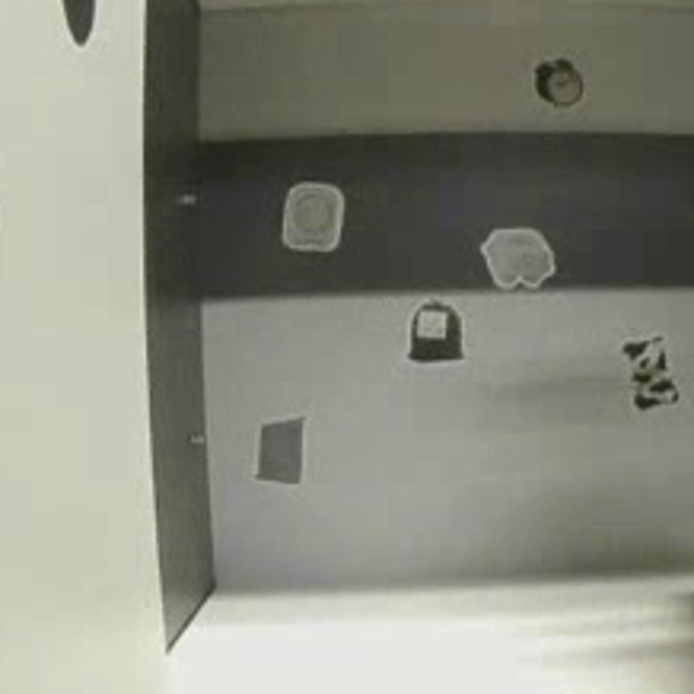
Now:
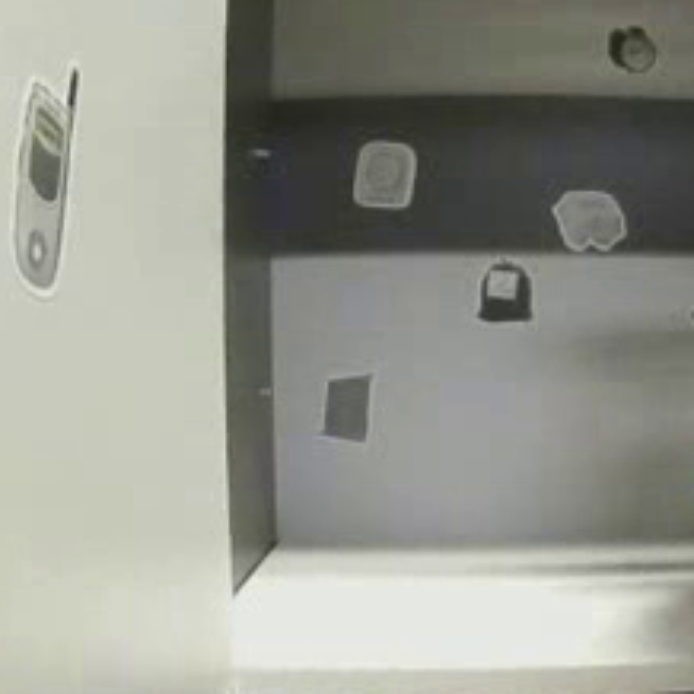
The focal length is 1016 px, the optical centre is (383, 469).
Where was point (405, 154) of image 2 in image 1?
[333, 195]
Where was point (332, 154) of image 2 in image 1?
[260, 197]
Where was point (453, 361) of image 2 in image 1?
[385, 403]
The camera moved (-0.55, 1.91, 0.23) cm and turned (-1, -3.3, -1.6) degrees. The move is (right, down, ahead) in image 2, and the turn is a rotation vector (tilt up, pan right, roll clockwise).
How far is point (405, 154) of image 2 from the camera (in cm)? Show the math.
Same point in image 1: (333, 195)
Lens distortion: too large to triangulate
Depth ≈ 63.0 cm
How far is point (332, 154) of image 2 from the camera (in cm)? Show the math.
Same point in image 1: (260, 197)
Lens distortion: too large to triangulate
Depth ≈ 63.1 cm
